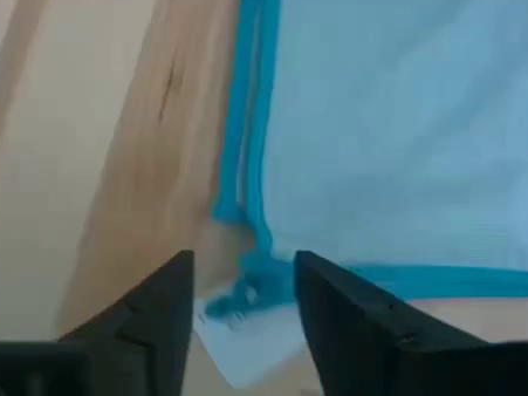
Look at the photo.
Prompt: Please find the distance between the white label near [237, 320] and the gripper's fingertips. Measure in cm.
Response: 3 centimetres.

